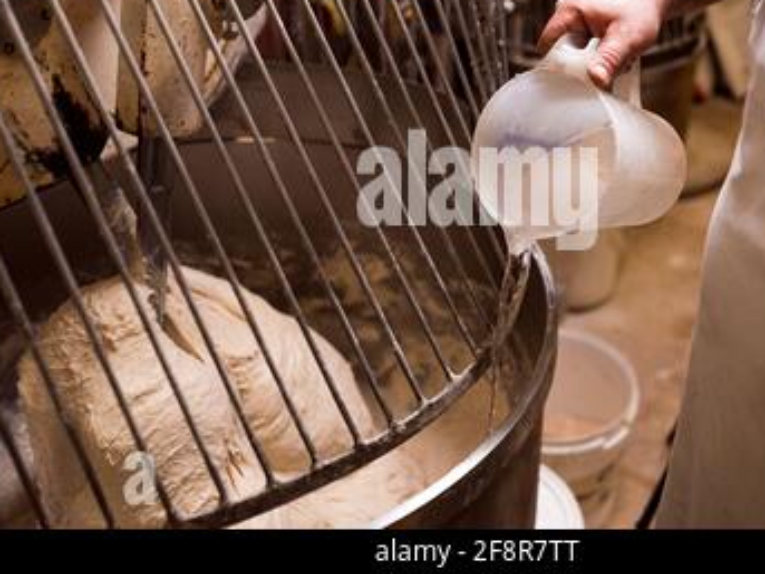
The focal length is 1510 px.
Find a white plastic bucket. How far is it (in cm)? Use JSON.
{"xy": [589, 412], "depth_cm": 281.9}
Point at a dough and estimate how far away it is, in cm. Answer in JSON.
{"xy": [204, 405], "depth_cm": 169.9}
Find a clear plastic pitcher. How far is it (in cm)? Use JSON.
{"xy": [594, 146], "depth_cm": 156.0}
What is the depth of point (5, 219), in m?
1.769
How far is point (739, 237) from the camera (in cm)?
159.5
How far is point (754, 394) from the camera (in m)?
1.592
